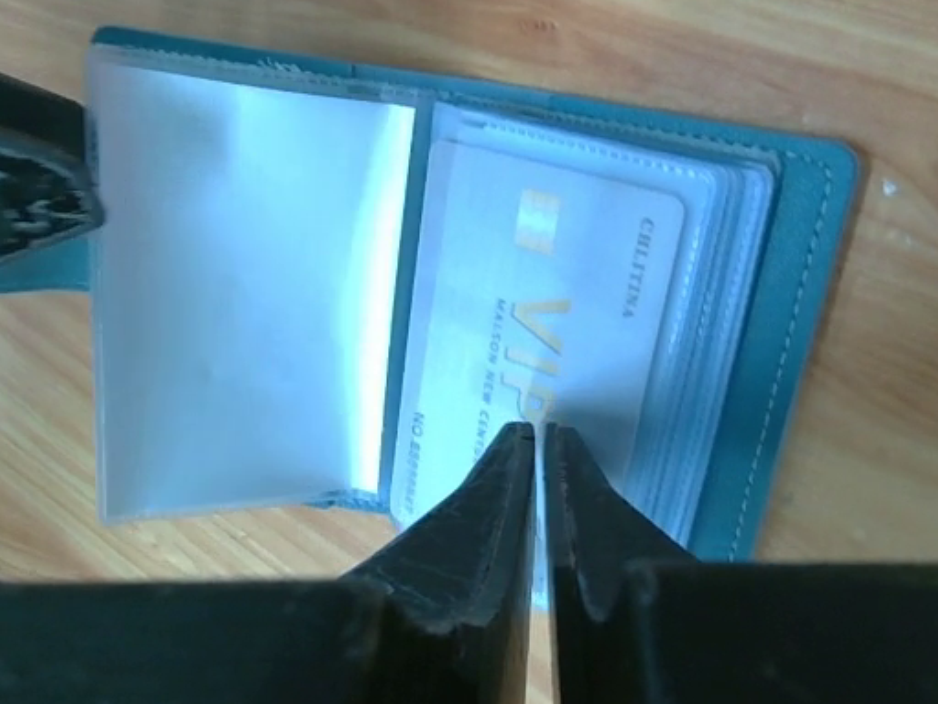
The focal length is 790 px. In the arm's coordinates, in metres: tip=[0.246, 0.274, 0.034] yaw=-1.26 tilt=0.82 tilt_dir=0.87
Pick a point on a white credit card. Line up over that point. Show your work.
White credit card: at (546, 239)
Where the gripper would land: (566, 418)
Error right in the picture ≈ 0.005 m (measured parallel to the ground, though from here the point appears left of the landing spot)
Error up in the picture ≈ 0.039 m
Picture right, in the arm's axes = (cos(yaw), sin(yaw)) = (cos(-1.26), sin(-1.26)) = (0.306, -0.952)
Picture up, in the arm's axes = (-sin(yaw), cos(yaw)) = (0.952, 0.306)
Move = error right × picture right + error up × picture up = 0.005 × (0.306, -0.952) + 0.039 × (0.952, 0.306) = (0.039, 0.007) m
Goal = tip + move = (0.246, 0.274) + (0.039, 0.007) = (0.285, 0.281) m
Length of the move = √(0.039² + 0.007²) = 0.040 m
Lined up before the move (within 0.02 m)? 0.040 ≥ 0.02, so no
